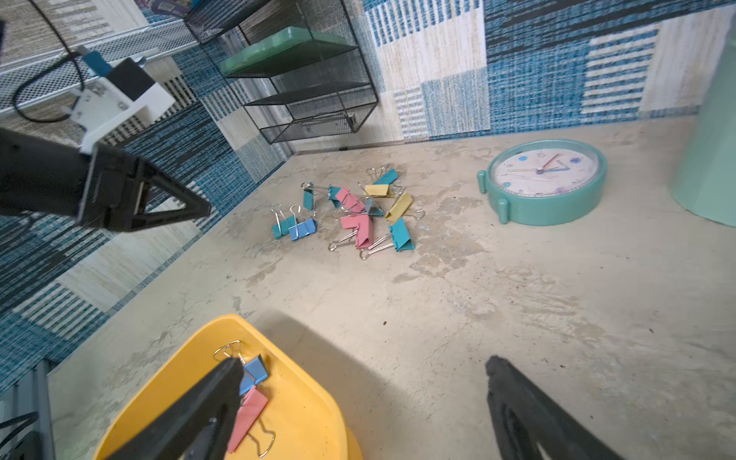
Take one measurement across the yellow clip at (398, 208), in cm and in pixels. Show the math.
Actual size ≈ 5.6 cm
Edge pixels: (389, 221), (409, 195)
Size in pixels = √((409 - 389)² + (221 - 195)²) = 33 px
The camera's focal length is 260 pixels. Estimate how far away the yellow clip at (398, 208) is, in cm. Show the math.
Distance from the camera = focal length · actual size / size in pixels = 260 · 5.6 / 33 = 44.1 cm
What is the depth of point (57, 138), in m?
0.511
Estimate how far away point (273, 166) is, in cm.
87.5
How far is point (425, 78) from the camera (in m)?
0.536
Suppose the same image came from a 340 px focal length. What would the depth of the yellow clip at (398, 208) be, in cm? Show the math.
Distance from the camera = focal length · actual size / size in pixels = 340 · 5.6 / 33 = 57.7 cm
